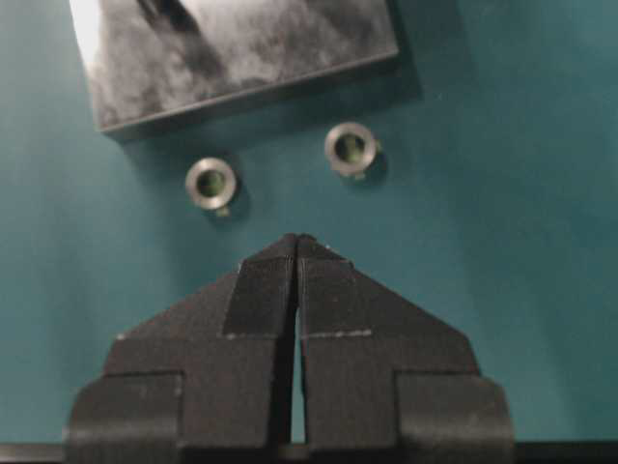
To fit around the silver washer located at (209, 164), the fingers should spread 25 millimeters.
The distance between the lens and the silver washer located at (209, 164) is 312 millimeters.
